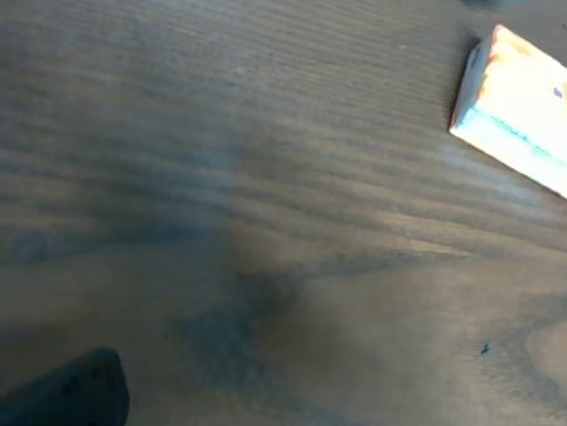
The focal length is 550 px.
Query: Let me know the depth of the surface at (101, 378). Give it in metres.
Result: about 0.098 metres
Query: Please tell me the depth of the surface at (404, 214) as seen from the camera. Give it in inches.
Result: about 8.2 inches
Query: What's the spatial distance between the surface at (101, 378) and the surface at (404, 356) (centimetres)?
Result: about 11.6 centimetres
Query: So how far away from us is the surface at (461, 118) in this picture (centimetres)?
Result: about 22.1 centimetres
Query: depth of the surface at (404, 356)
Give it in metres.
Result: about 0.187 metres
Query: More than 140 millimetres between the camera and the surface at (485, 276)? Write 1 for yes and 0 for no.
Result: 1
